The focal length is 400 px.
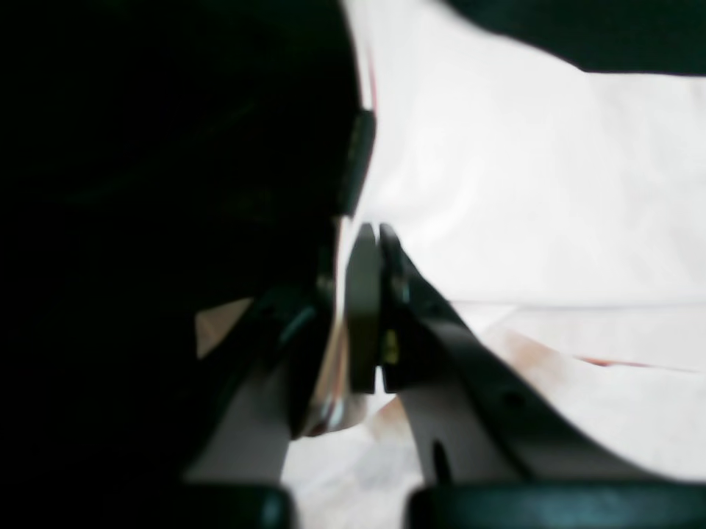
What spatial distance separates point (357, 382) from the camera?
10.2 cm

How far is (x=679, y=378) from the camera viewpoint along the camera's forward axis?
169 mm

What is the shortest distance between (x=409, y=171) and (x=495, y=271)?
53mm

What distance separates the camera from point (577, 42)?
0.553ft

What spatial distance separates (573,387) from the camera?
0.571 feet

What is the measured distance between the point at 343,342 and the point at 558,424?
53 millimetres

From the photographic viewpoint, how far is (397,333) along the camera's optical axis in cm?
9.6

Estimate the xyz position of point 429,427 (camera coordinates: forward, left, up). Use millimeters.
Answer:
(83, -16, -34)

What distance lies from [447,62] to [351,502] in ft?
0.628

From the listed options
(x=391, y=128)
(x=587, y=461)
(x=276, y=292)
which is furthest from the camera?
(x=391, y=128)

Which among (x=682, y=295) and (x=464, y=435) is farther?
(x=682, y=295)

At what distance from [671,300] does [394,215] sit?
0.129 metres

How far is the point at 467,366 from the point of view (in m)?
0.069

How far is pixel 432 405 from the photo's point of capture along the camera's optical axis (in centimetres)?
8.0

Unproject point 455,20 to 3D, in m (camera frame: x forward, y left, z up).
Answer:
(0.160, -0.041, 0.098)

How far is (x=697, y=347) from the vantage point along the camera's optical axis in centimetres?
16.9

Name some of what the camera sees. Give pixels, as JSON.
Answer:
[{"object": "T-shirt", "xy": [576, 184]}]
